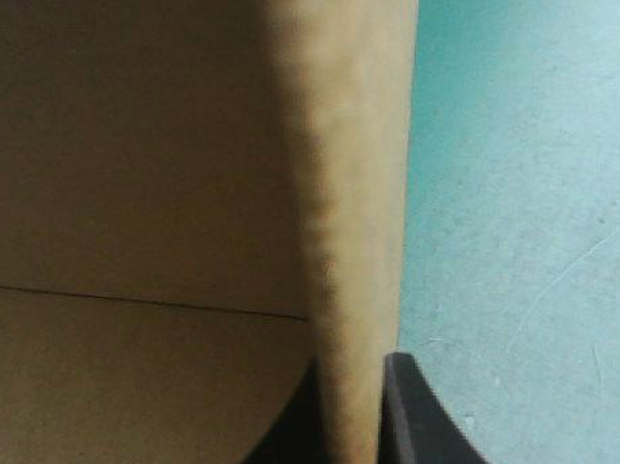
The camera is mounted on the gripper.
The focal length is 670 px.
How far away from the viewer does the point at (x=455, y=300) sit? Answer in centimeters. Around 23.4 cm.
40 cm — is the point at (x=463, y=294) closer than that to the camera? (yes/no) Yes.
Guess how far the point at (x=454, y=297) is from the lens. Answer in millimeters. Around 235 mm.
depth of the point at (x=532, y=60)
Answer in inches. Around 11.5 in.
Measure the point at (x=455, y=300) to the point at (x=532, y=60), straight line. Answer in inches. Around 4.9 in.
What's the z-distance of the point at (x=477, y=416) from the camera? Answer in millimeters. Around 212 mm.
